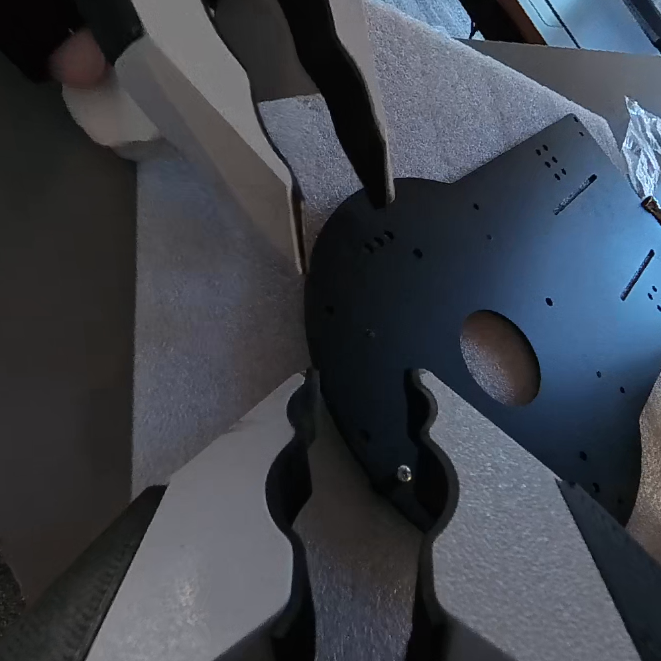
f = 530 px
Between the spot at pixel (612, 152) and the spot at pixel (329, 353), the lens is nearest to the spot at pixel (329, 353).
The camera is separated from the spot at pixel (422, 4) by 276.9cm.
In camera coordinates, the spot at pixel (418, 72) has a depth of 27.8cm.
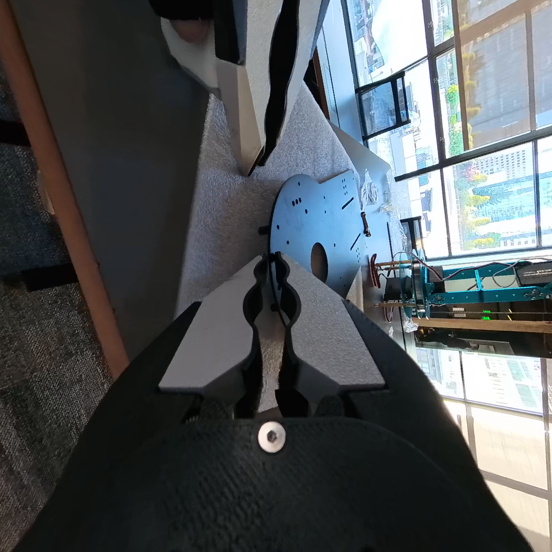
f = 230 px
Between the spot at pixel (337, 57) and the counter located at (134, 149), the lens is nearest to the counter located at (134, 149).
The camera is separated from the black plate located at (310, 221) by 20.5cm.
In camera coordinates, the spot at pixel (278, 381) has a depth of 17.2cm.
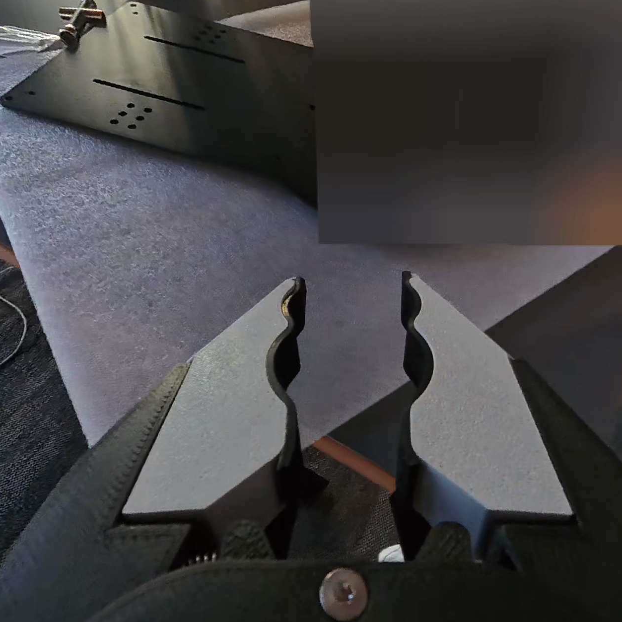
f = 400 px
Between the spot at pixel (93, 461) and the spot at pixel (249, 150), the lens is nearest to the spot at pixel (93, 461).
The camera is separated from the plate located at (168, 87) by 24.6cm.
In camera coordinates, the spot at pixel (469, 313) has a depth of 18.0cm.
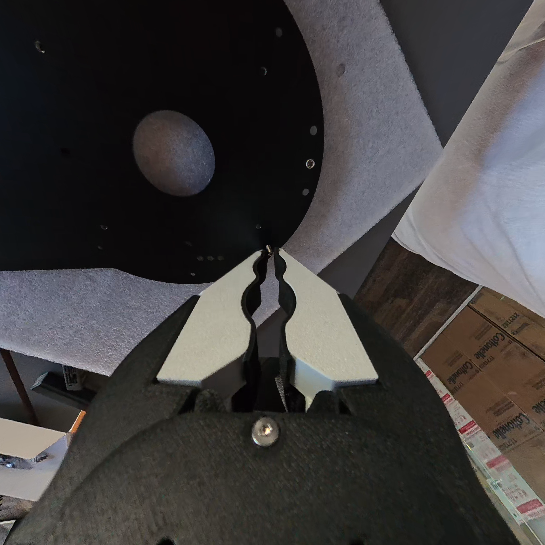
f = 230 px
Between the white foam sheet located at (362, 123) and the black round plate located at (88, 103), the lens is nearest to the black round plate.
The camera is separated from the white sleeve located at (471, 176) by 19.9cm.
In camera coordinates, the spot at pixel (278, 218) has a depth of 14.6cm.
